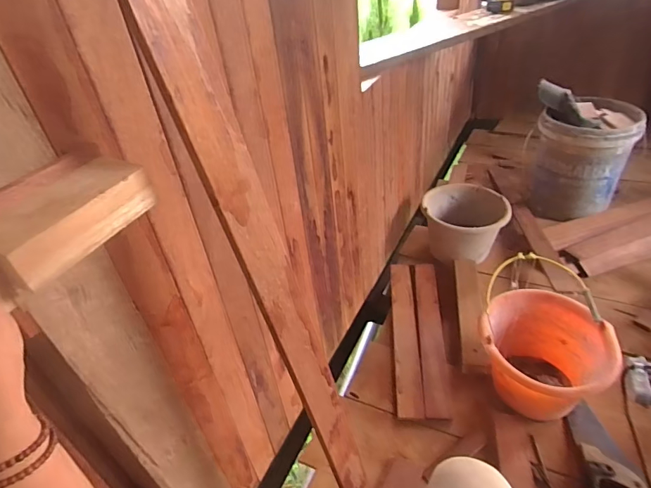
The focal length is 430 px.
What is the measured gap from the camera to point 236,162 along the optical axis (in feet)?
1.405

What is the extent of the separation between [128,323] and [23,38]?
31.0 cm

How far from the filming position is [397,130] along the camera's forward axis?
133.1 centimetres

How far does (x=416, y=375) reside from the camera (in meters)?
1.114

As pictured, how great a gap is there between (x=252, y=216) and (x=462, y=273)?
3.474 ft

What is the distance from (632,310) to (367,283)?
0.776 m

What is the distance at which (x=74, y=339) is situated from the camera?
0.452m

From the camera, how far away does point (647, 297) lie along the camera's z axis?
1.294 metres

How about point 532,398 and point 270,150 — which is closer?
point 270,150

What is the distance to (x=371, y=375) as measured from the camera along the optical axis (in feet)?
3.724

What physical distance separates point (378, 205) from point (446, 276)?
0.338 meters

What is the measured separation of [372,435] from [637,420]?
60.3cm

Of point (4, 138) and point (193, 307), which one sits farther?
point (193, 307)

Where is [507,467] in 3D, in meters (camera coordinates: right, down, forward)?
(0.394, 0.485, 0.926)

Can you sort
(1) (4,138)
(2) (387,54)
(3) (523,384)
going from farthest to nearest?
(2) (387,54), (3) (523,384), (1) (4,138)

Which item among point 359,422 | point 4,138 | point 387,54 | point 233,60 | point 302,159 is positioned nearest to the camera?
point 4,138

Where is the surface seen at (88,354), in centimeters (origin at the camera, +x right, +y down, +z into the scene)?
(-26.1, 12.1, 47.1)

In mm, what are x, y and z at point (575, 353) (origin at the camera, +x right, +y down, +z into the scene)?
(622, 272, 1065)

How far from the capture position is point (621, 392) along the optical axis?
90.4 cm

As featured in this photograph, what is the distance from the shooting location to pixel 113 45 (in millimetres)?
435

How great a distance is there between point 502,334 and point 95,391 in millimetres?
987

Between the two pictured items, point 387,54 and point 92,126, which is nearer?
point 92,126

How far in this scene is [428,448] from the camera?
0.986 metres
